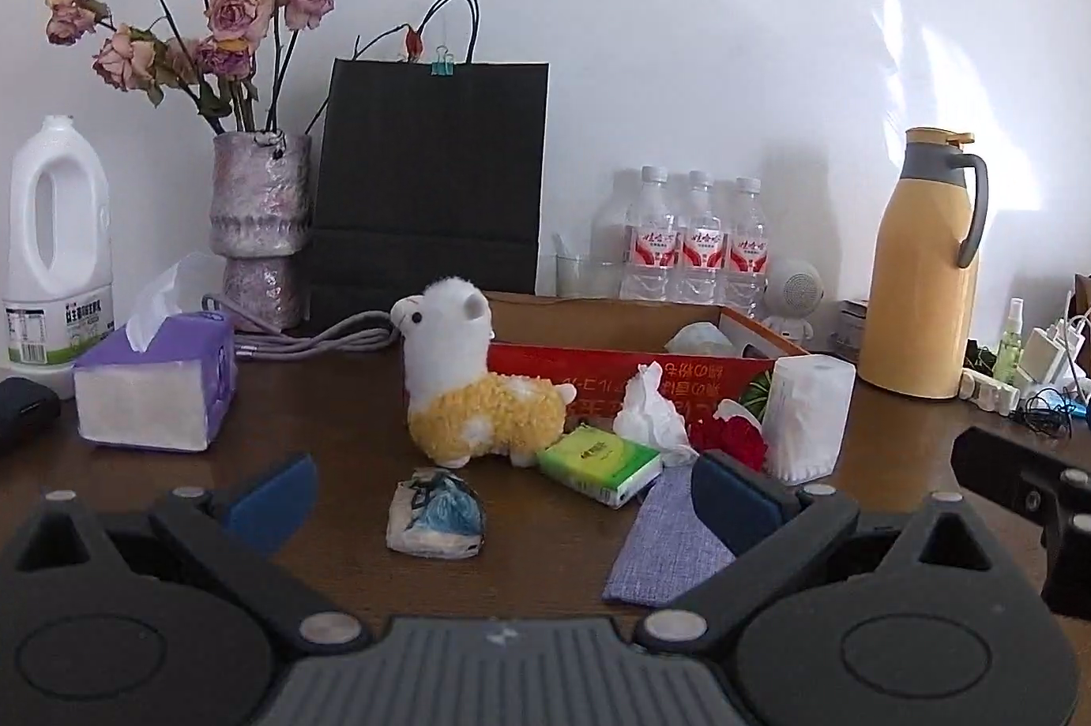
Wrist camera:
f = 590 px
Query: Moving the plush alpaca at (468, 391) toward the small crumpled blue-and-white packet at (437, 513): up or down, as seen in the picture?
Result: down
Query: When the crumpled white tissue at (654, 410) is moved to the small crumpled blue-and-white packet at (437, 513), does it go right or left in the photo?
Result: left
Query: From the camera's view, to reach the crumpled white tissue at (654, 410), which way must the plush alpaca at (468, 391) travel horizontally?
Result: right
